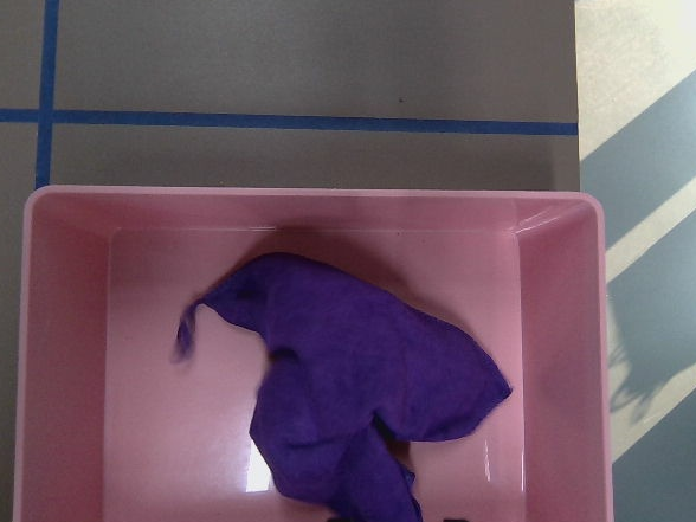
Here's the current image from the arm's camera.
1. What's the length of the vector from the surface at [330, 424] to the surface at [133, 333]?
157 millimeters
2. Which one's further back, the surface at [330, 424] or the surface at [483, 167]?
the surface at [483, 167]
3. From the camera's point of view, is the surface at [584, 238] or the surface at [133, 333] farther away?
the surface at [133, 333]
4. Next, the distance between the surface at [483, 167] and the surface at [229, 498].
306 millimeters
